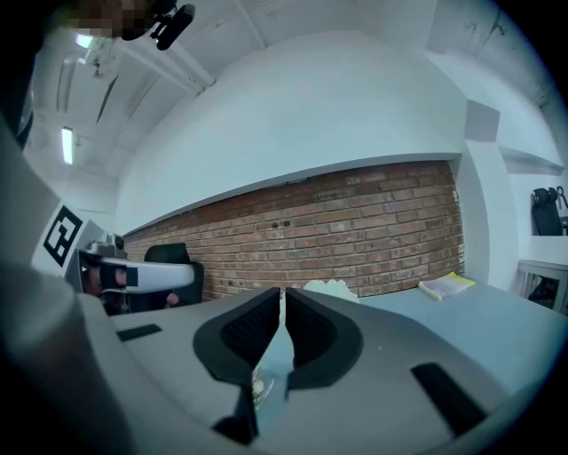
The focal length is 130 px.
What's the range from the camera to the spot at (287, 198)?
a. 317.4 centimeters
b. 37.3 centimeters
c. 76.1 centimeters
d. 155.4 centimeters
c
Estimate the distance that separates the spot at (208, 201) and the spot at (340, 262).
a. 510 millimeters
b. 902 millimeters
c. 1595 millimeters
b
